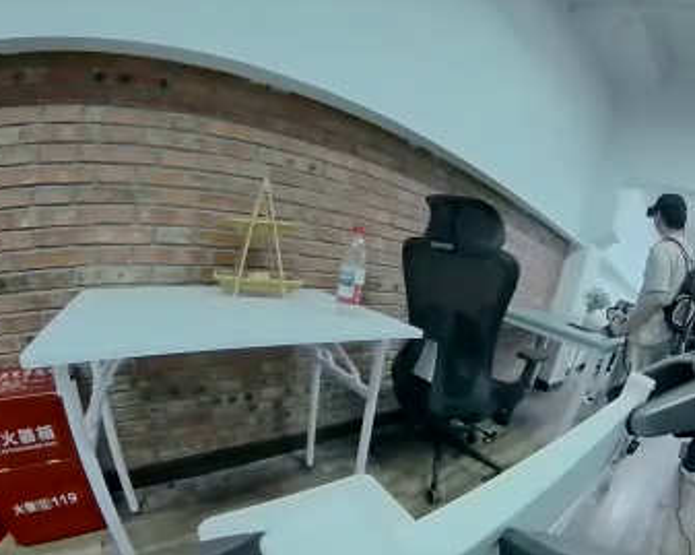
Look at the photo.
Which of the two, point [512, 157] or the backrest located at [458, 306], is further from the camera? point [512, 157]
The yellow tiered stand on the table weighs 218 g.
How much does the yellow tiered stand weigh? 218 g
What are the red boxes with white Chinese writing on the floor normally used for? Storing fire extinguishers
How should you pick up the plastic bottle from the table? Grip it gently around the middle and keep it upright so it isn't crushed or tipped over.
How much distance separates the camera from point [440, 145]? 1.32 m
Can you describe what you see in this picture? I see a room with a brick wall, a white table holding a plastic bottle and a tiered yellow stand, a black office chair, red boxes on the floor, and a person wearing a cap and backpack.
For this image, determine the depth of point [615, 213]. 2.23 m
